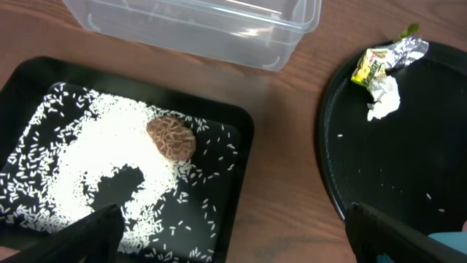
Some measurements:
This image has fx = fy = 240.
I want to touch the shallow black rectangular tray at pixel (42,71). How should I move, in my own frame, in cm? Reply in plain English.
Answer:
22.8 centimetres to the left, 1.3 centimetres up and 21.0 centimetres forward in the gripper frame.
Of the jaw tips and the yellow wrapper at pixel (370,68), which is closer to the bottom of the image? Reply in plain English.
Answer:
The jaw tips are nearer the bottom of the image than the yellow wrapper at pixel (370,68).
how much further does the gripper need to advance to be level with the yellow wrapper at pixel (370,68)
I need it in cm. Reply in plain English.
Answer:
Around 25.9 centimetres forward.
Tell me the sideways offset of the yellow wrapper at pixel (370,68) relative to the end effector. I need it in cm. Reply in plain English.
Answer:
18.6 centimetres to the right or so.
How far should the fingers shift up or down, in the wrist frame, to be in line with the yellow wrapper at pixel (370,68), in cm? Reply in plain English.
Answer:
Go 0.8 centimetres up.
